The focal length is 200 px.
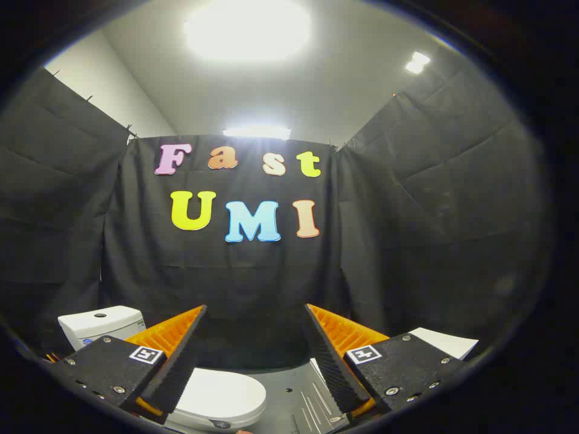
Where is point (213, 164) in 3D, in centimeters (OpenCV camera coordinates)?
(-56.4, -47.1, 138.2)

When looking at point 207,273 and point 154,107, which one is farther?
point 154,107

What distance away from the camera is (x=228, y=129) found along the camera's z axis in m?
3.027

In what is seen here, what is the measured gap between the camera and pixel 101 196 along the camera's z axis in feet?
3.008

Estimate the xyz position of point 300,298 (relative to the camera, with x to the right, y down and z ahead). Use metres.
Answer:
(0.078, 0.569, 1.124)

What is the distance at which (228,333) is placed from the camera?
0.945m

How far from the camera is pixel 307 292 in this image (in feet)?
3.757

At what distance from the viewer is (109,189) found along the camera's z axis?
1.004m

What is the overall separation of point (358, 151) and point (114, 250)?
1.847 meters

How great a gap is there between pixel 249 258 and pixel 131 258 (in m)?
0.796

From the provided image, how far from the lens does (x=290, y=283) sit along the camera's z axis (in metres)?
1.144

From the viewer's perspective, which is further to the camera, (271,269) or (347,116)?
(347,116)

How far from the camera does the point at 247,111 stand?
2.618 metres

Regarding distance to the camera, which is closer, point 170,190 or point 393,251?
point 393,251

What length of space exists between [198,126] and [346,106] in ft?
8.126

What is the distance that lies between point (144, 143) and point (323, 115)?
256.4 cm

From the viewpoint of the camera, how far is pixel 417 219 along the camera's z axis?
2.379ft
